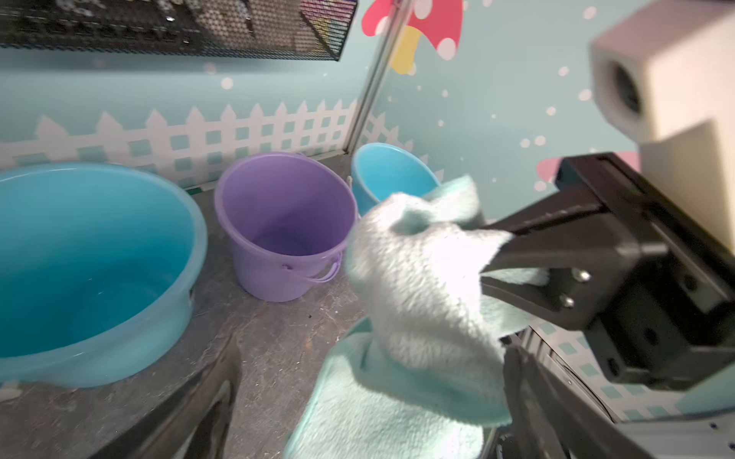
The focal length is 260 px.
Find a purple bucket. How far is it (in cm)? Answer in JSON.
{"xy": [284, 203], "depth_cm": 52.0}
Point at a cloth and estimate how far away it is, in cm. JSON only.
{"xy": [422, 354], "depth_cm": 10.1}
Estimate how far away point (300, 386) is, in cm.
41.0
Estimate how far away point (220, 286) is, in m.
0.453
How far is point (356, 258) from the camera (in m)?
0.116
